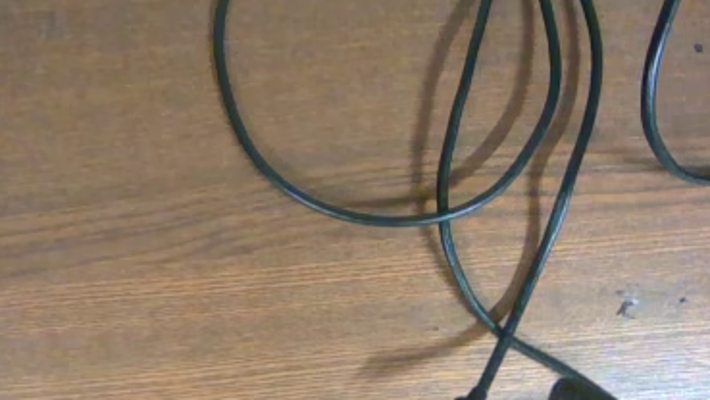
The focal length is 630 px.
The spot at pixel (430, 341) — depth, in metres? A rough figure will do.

0.34

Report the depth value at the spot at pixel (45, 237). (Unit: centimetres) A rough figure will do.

31

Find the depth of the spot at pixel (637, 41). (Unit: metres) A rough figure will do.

0.38

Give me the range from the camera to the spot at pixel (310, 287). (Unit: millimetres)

330

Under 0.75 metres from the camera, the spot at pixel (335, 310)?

Yes.

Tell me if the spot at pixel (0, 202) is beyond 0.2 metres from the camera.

Yes.

